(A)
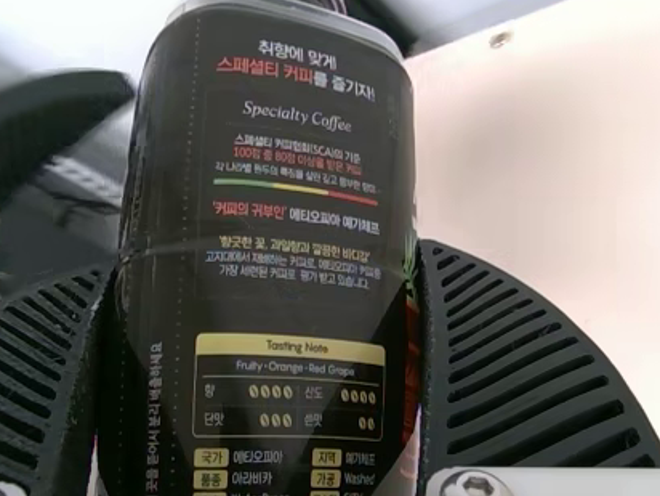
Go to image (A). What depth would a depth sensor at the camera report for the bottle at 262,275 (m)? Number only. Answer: 0.098
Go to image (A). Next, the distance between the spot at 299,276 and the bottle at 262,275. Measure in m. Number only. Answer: 0.006
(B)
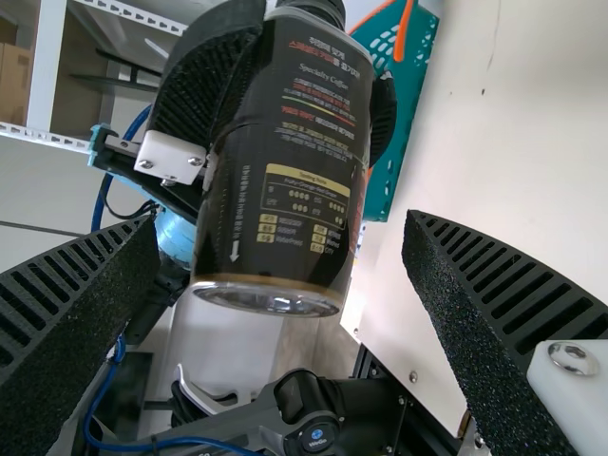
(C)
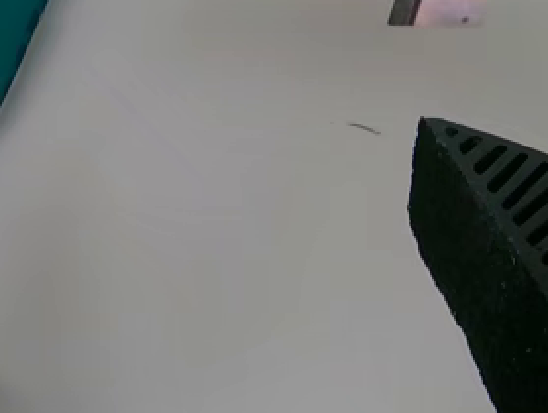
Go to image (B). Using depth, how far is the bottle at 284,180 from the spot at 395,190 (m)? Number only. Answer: 0.473
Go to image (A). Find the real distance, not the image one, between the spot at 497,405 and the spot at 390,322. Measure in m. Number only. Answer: 0.026
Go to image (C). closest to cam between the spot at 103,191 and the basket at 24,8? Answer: spot at 103,191
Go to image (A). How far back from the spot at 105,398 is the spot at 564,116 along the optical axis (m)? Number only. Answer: 0.344
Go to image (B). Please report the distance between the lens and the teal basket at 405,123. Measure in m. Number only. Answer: 0.565
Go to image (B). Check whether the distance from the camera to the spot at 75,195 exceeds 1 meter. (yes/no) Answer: yes
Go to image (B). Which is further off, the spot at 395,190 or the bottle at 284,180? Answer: spot at 395,190
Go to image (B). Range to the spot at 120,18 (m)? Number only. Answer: 1.079
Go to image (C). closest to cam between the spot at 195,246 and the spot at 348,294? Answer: spot at 348,294
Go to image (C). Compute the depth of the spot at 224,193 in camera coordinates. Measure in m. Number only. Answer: 0.510
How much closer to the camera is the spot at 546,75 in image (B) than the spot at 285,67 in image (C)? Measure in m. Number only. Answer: 0.151
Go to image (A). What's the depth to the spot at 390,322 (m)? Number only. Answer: 0.105
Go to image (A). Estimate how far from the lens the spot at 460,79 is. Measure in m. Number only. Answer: 0.545
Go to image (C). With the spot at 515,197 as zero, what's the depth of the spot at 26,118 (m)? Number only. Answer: 0.558
